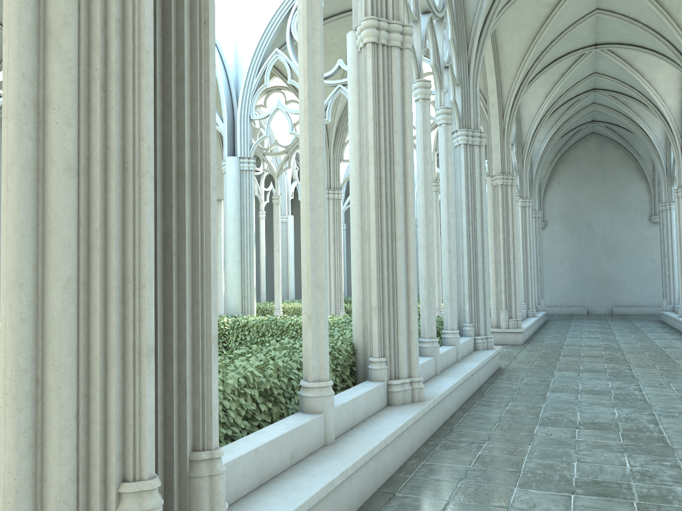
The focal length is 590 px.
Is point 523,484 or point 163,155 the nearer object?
point 163,155

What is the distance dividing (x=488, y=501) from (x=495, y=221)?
11.0m

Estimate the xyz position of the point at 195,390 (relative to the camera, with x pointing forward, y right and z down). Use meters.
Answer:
(2.54, -0.62, 0.58)

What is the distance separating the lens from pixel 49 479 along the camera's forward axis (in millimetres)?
2055

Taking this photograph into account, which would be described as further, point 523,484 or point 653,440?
point 653,440

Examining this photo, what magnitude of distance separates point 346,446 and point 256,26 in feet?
39.2

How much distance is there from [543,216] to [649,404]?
20050 millimetres

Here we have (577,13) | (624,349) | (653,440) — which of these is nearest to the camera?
(653,440)

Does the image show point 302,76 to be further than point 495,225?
No

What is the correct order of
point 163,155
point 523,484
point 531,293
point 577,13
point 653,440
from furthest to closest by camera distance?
point 531,293 > point 577,13 > point 653,440 > point 523,484 > point 163,155

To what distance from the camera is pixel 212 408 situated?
254 centimetres

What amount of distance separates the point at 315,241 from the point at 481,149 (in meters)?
6.58

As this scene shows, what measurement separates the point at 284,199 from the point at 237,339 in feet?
38.7

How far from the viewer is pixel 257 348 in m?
5.78

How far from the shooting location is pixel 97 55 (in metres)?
2.18

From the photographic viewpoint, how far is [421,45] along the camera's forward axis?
25.0ft

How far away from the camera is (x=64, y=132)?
2.12m

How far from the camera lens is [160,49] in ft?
8.44

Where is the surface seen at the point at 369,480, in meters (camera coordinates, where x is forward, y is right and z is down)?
(4.15, 0.20, 1.58)

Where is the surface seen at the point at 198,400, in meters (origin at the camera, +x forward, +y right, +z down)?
(2.53, -0.61, 0.62)

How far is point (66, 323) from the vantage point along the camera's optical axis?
2091 mm

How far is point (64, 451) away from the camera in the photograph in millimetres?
2068

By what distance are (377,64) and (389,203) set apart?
1.36 m
